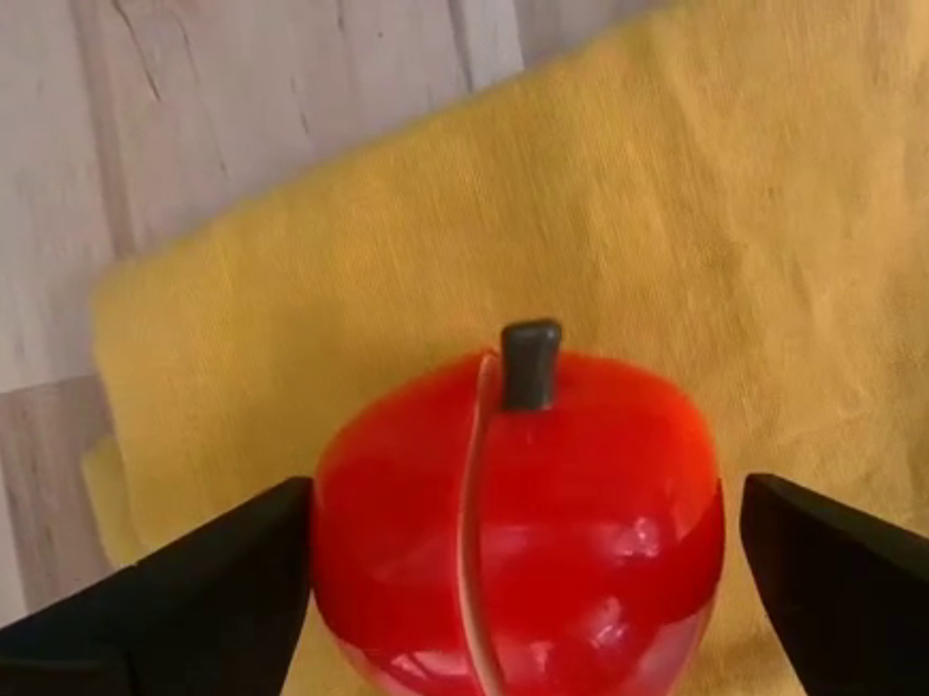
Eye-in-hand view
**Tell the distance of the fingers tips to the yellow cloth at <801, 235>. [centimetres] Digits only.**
6.1

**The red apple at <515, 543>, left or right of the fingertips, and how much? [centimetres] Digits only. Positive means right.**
-0.5

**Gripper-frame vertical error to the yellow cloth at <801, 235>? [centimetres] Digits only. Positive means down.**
-3.9

